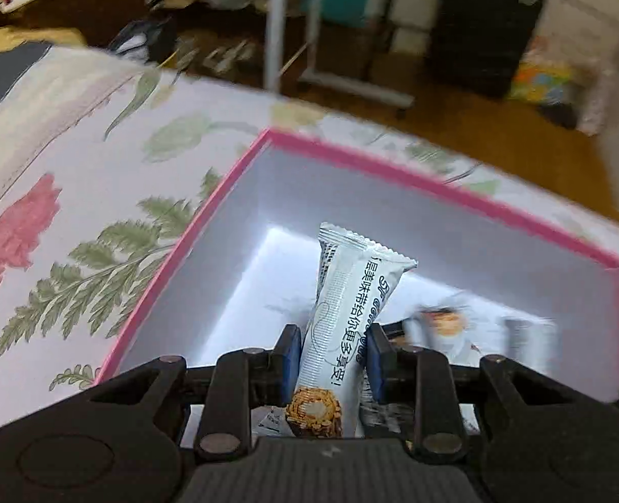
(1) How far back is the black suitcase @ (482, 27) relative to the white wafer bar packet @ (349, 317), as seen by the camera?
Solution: about 94.7 centimetres
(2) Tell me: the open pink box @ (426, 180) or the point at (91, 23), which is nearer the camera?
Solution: the open pink box @ (426, 180)
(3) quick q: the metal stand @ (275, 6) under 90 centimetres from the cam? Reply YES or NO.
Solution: YES
